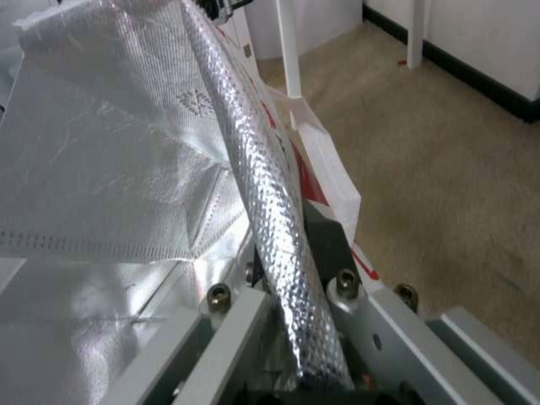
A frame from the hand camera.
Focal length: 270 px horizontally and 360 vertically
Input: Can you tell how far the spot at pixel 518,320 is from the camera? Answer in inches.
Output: Looks like 21.7 in.
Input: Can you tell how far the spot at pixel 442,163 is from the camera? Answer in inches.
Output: Looks like 31.8 in.
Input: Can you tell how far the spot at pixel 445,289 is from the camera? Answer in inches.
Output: Looks like 24.4 in.
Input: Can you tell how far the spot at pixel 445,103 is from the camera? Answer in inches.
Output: Looks like 36.7 in.
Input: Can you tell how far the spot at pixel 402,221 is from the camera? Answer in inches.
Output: Looks like 29.2 in.
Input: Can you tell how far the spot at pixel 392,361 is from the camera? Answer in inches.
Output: Looks like 3.0 in.
